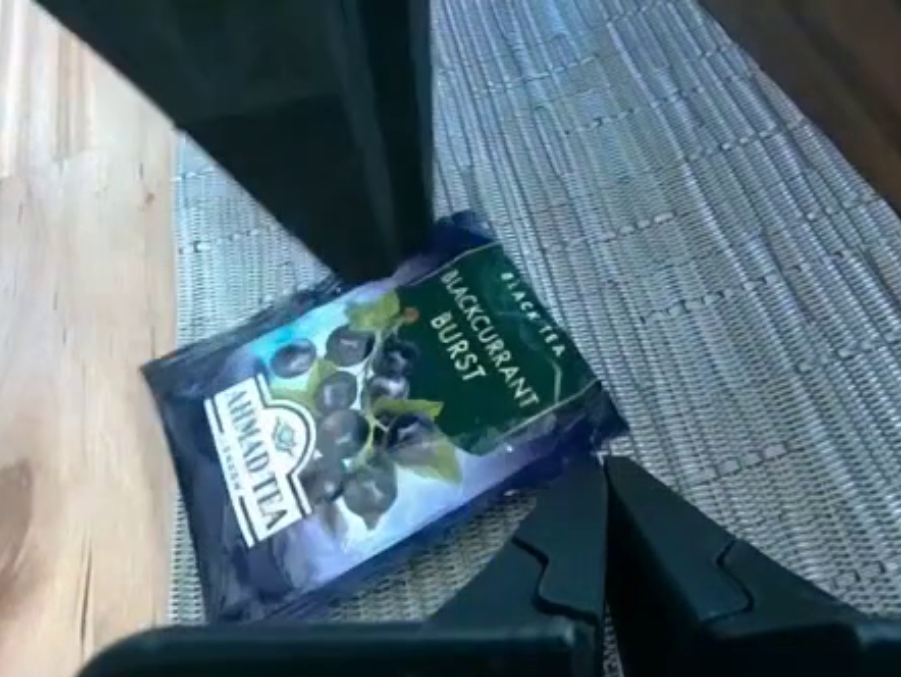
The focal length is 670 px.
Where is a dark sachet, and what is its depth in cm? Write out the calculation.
Position in the image: (398, 398)
Edges: (189, 508), (557, 328)
Apparent size = √((557 − 189)² + (508 − 328)²) = 410 px
Real size ≈ 7.1 cm
Distance from the camera = focal length × real size / apparent size = 670 × 7.1 / 410 = 11.6 cm
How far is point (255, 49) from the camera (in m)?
0.09
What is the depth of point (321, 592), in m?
0.10
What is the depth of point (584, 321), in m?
0.12
